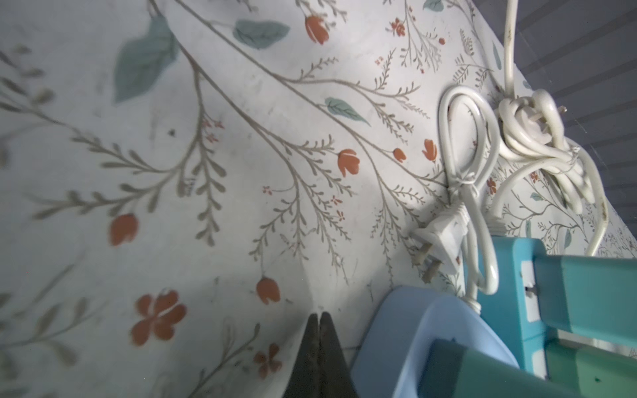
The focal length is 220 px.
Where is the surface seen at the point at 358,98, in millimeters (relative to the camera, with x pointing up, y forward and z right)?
(58, 137, 24)

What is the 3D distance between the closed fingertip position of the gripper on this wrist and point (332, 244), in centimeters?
3.7

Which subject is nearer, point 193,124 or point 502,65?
point 193,124

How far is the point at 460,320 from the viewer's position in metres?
0.107

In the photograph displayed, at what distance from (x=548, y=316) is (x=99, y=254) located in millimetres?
230

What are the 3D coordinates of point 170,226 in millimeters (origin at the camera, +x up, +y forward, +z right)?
(-10, 84, -56)

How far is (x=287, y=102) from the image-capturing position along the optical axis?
0.114m

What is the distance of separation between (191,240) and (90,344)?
3.9 centimetres

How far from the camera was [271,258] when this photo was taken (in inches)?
3.93

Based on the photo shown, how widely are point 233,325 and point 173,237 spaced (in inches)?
1.56

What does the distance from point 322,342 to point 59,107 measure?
0.377ft

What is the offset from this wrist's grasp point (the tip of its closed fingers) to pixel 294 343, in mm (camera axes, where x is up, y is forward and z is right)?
(-9, 5, -10)

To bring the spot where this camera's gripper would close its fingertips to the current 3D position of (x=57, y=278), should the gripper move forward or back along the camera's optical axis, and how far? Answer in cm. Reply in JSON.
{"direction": "back", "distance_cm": 2.5}

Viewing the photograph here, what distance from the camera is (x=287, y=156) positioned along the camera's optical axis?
110mm

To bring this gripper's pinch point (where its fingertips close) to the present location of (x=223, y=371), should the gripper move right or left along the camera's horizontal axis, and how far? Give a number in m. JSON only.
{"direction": "left", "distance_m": 0.036}

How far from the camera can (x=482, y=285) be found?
0.132 metres

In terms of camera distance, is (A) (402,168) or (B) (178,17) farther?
(A) (402,168)

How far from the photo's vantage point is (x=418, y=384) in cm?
8.9

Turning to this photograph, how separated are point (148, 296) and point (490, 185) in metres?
0.246

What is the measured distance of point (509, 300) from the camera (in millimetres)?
138

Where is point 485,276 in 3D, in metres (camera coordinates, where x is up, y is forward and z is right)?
(-0.041, 0.124, 0.093)

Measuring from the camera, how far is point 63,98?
0.247ft

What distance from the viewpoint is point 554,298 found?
0.449ft

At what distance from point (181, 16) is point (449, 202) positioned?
7.34 inches

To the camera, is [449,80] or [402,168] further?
[449,80]

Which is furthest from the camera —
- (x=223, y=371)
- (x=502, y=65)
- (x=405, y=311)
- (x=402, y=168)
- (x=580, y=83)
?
(x=580, y=83)

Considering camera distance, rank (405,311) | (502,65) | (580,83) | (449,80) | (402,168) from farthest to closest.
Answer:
(580,83) > (502,65) > (449,80) > (402,168) > (405,311)
